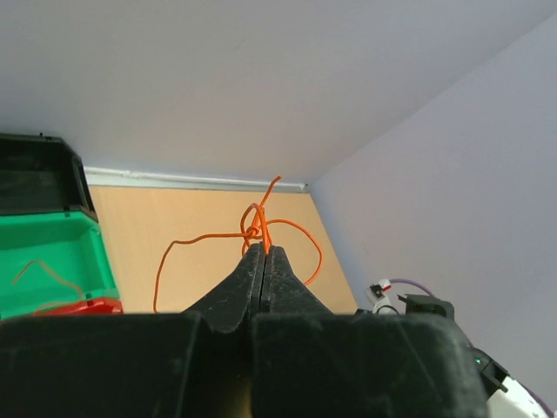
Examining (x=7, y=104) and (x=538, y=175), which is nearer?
(x=7, y=104)

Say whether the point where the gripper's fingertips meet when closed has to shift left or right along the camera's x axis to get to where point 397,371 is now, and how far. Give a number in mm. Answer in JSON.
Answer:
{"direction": "right", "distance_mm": 17}

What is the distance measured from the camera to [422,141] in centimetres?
82.9

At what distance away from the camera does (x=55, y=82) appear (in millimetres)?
410

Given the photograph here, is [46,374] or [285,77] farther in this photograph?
[285,77]

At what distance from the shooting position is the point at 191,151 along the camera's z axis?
65.7cm

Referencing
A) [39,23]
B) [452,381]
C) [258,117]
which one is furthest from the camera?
[258,117]

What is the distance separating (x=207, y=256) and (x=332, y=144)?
422 mm

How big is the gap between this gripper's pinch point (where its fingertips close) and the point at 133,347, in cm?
11.7

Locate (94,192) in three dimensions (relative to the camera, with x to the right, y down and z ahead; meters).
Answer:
(-0.313, -0.037, 0.567)

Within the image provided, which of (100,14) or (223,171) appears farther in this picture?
(223,171)

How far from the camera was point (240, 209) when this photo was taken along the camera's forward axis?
2.584 ft

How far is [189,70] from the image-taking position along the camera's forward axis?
0.47 m

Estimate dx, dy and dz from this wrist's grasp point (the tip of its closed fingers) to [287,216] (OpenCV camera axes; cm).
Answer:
(2.3, -1.0, 74.6)

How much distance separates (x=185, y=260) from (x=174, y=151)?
0.20 m

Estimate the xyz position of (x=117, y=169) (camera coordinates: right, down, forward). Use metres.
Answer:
(-0.299, -0.082, 0.620)

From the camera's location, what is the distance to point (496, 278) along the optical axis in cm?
73.6

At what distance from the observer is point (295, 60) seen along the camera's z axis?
0.53 metres

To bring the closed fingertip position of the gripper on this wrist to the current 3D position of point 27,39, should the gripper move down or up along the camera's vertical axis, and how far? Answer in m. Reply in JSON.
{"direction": "up", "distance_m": 0.198}

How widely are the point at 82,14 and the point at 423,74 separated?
61.0 cm

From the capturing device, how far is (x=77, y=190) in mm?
512

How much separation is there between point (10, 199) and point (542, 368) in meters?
1.00

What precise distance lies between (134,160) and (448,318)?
0.59 metres

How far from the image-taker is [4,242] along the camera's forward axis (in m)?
0.43

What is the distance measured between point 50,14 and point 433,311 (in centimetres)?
61.9

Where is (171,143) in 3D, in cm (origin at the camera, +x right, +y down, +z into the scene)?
(-19.6, -12.7, 61.2)

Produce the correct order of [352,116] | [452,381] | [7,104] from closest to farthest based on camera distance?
1. [452,381]
2. [7,104]
3. [352,116]
